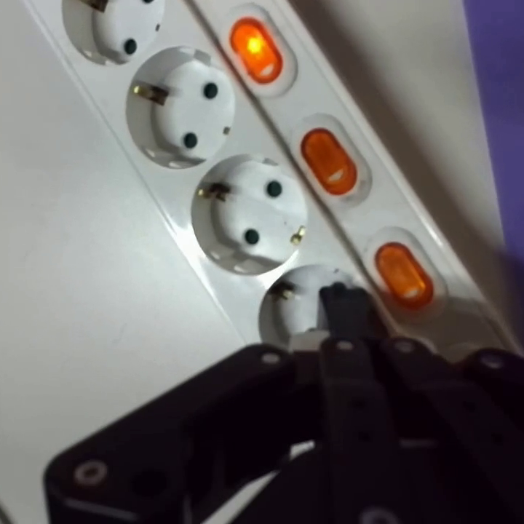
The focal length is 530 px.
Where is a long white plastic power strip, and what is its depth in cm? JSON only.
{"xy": [284, 239], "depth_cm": 18.6}
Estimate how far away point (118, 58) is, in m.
0.192
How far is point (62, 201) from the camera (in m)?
0.242
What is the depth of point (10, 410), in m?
0.270
